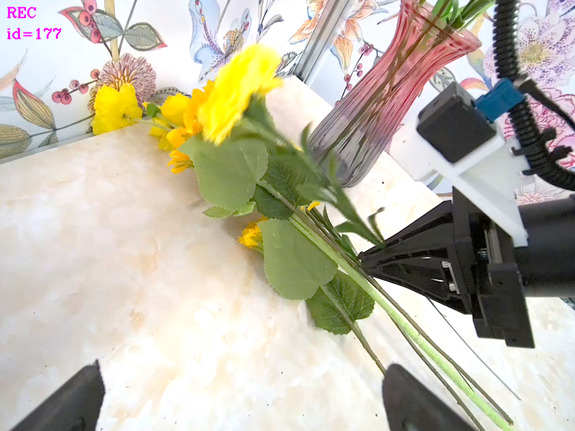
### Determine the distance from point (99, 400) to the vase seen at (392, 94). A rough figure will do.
39 centimeters

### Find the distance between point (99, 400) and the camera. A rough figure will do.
9 centimeters

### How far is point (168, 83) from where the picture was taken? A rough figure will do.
37 centimeters

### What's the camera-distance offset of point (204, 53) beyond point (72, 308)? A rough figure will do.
20 centimeters

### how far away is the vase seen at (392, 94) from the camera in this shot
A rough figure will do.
37 centimeters

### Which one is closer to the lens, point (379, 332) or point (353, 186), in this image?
Point (379, 332)

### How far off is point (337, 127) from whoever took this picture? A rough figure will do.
42 centimeters

